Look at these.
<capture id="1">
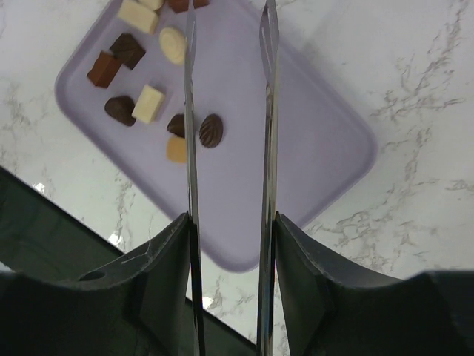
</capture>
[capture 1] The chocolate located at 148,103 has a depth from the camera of thirty centimetres.
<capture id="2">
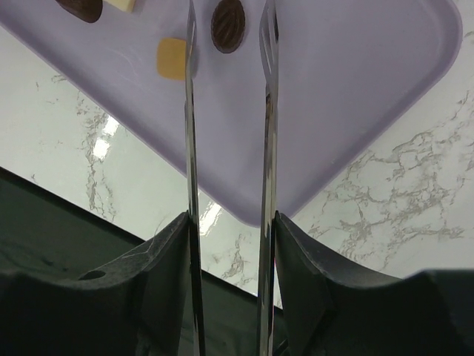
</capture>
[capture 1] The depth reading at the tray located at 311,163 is thirty centimetres.
